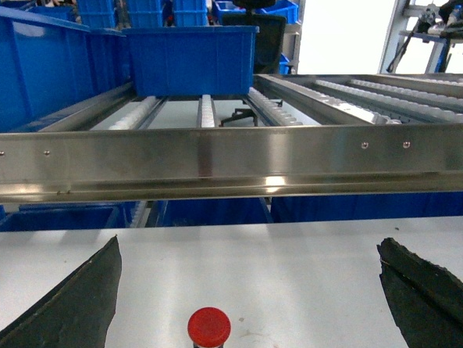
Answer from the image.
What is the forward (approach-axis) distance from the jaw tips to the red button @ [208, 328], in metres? Measured along the approach axis, the fingertips are short of the red button @ [208, 328] by 0.098 metres.
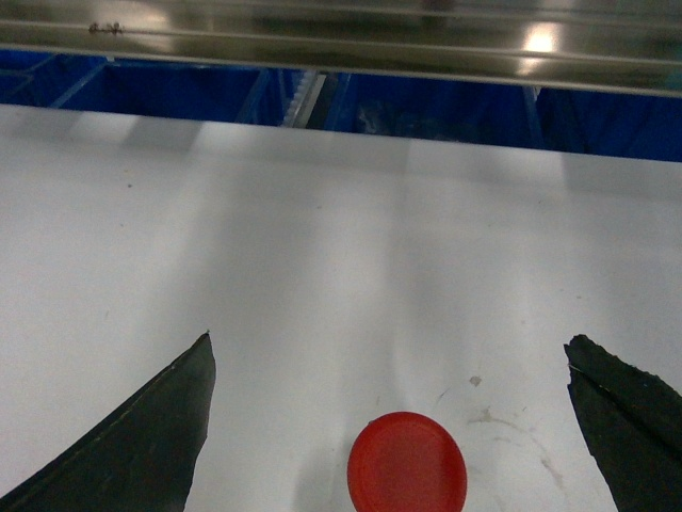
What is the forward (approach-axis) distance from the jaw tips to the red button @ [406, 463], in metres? Measured along the approach axis, the fingertips are short of the red button @ [406, 463] by 0.009 metres.
